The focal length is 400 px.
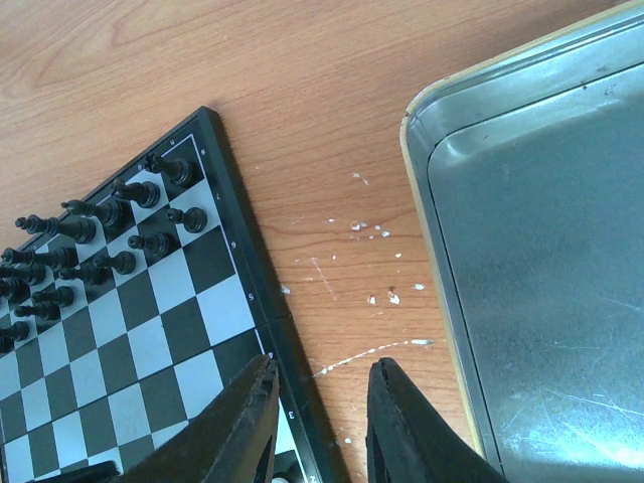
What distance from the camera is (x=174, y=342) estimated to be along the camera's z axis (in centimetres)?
23.6

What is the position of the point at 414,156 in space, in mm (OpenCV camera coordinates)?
(37, -33, 156)

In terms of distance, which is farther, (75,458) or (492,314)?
(75,458)

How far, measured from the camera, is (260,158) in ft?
0.791

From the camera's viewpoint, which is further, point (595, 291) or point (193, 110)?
point (193, 110)

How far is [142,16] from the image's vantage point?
0.303 meters

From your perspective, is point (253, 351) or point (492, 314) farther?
point (253, 351)

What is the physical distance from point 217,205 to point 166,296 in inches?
2.58

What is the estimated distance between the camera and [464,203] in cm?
18.4

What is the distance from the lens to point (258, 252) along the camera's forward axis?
8.72 inches

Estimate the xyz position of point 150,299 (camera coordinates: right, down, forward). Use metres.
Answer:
(-0.108, 0.038, 0.248)

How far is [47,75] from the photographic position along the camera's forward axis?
0.353 metres

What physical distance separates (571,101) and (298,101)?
140mm

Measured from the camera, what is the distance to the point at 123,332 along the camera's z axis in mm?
255

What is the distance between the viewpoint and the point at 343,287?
21.0 cm

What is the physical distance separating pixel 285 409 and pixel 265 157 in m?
0.143

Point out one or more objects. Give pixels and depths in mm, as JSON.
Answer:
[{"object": "silver metal tin", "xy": [543, 253], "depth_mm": 168}]

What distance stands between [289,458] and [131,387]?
118 mm
